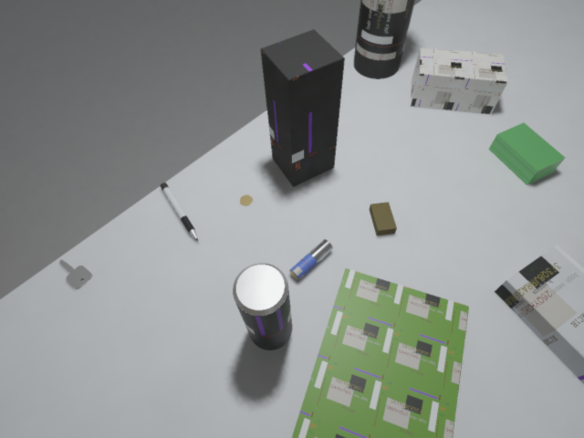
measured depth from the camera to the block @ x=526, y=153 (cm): 57.1
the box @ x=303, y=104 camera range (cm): 46.8
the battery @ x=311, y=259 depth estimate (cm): 50.6
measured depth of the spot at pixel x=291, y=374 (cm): 44.7
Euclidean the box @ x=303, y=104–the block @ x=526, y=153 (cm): 34.9
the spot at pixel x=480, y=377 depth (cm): 44.0
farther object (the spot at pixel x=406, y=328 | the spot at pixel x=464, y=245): spot at pixel x=464, y=245
